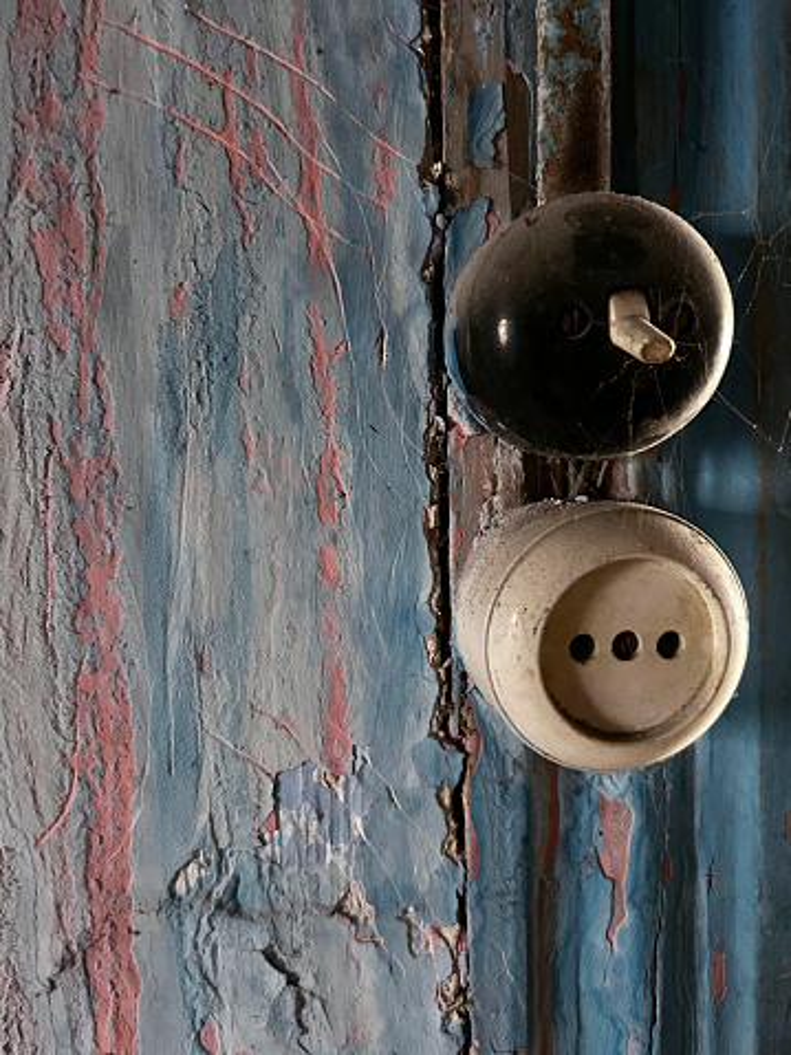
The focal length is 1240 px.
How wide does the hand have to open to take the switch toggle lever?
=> 0.9 cm.
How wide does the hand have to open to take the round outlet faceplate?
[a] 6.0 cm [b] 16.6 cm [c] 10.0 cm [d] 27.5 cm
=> [a] 6.0 cm
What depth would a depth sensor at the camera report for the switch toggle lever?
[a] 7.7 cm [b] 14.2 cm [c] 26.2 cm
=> [c] 26.2 cm
